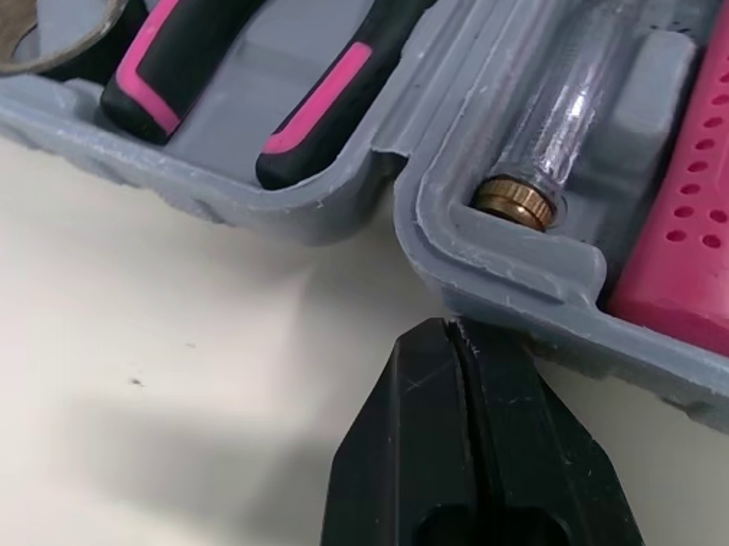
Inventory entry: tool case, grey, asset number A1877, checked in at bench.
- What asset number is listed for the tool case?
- The asset number listed for the tool case is A1877.
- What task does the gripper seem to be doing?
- Reaching toward an open tool case
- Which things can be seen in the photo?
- There is an open grey case holding black-and-pink handles, a clear tube with a brass-coloured cap, a pink piece with holes and part of a rounded item, with a black gripper on a pale surface below.
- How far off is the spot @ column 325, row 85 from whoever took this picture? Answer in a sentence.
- By my estimate, the spot @ column 325, row 85 is 10.2 cm from the camera.
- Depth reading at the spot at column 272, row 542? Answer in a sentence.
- The spot at column 272, row 542 is at a depth of 9.2 cm.
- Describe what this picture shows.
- A black gripper points at the edge of an open grey plastic case fitted with pink and black tools on a pale surface.
